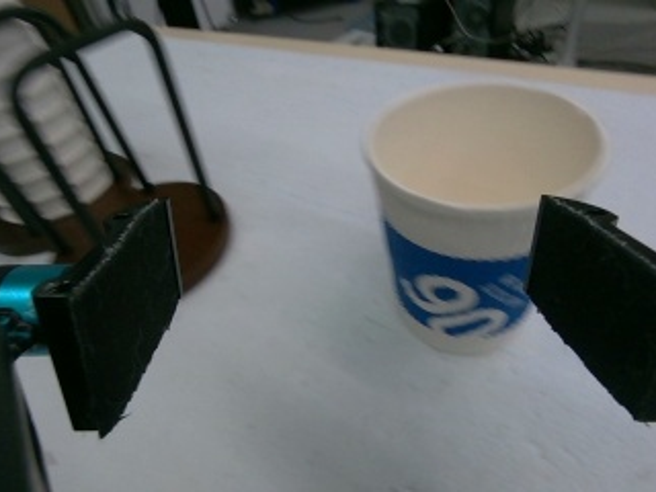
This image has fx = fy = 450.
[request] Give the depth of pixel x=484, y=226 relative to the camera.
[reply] 131 millimeters
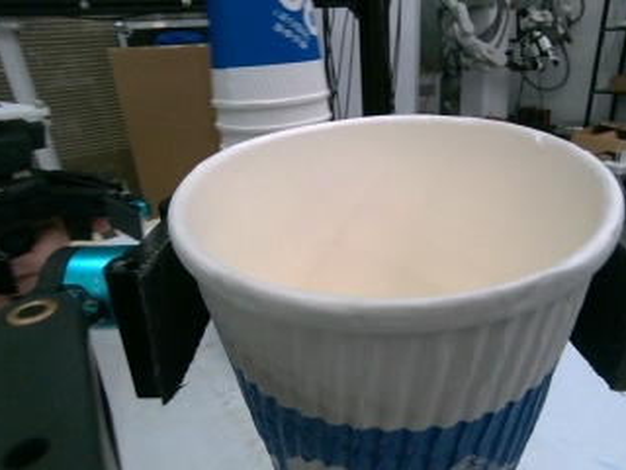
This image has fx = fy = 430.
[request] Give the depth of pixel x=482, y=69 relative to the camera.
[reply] 2773 millimeters
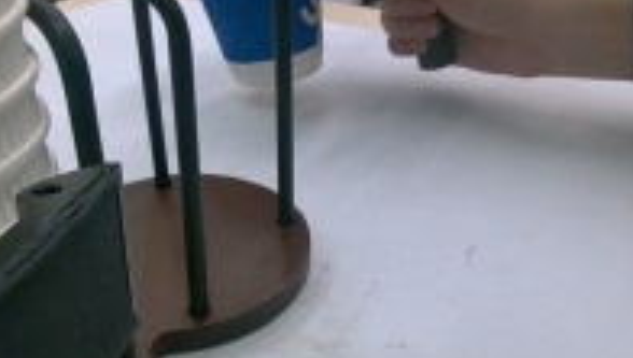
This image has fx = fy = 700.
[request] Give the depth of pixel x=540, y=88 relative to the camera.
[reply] 471 millimeters
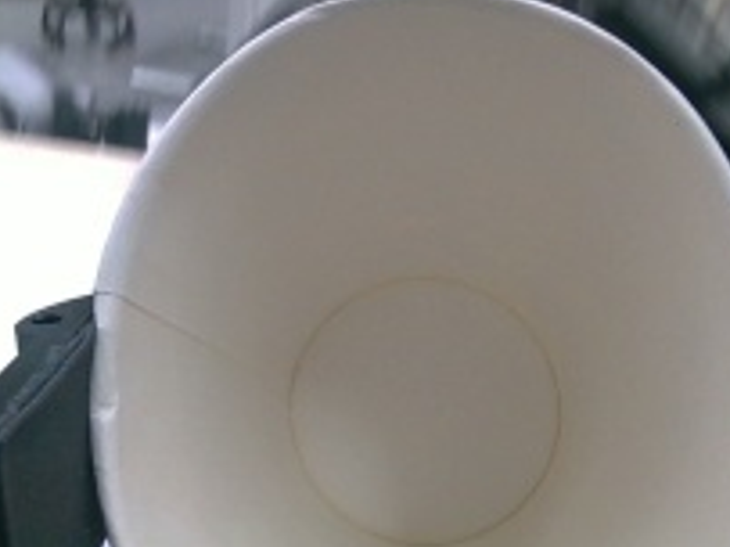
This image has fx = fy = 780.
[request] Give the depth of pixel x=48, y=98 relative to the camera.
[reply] 1775 millimeters
